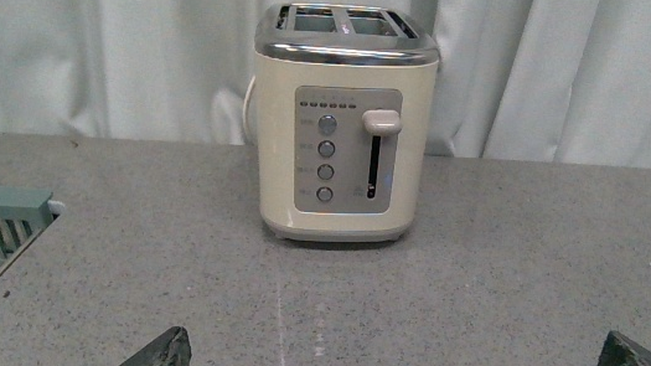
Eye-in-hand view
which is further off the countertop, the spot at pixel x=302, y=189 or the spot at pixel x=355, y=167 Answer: The spot at pixel x=355, y=167.
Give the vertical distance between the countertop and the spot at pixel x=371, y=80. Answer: Approx. 16.7 cm.
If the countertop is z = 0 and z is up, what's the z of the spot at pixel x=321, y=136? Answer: Approx. 12.0 cm.
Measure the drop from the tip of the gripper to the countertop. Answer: Approx. 19.3 cm.
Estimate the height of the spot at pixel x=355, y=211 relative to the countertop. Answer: Approx. 5.0 cm.
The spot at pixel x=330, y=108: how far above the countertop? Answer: Approx. 14.4 cm.
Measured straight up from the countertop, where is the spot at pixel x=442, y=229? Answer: Approx. 0.0 cm.
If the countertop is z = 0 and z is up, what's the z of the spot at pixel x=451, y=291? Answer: Approx. 0.0 cm.
